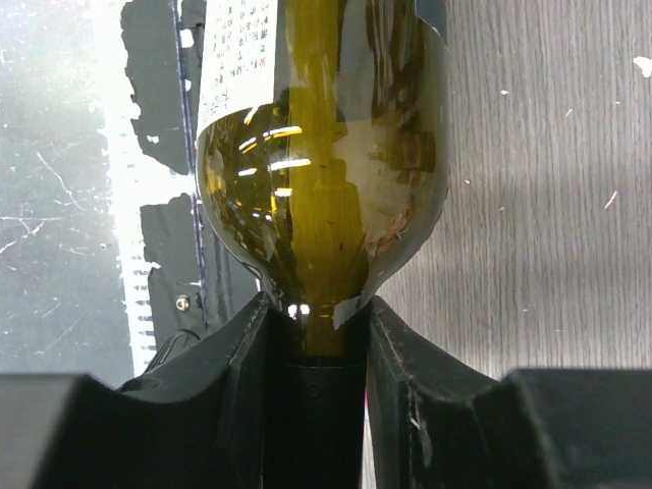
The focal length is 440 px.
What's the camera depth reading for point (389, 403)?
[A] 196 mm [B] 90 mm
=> [B] 90 mm
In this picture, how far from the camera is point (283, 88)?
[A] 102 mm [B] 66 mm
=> [A] 102 mm
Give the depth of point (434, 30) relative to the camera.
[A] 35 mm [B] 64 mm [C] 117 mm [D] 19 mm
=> [C] 117 mm
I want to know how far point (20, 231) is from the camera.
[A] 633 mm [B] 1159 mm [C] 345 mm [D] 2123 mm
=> [C] 345 mm
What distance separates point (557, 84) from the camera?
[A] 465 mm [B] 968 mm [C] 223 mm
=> [C] 223 mm
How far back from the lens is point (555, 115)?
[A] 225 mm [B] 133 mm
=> [A] 225 mm
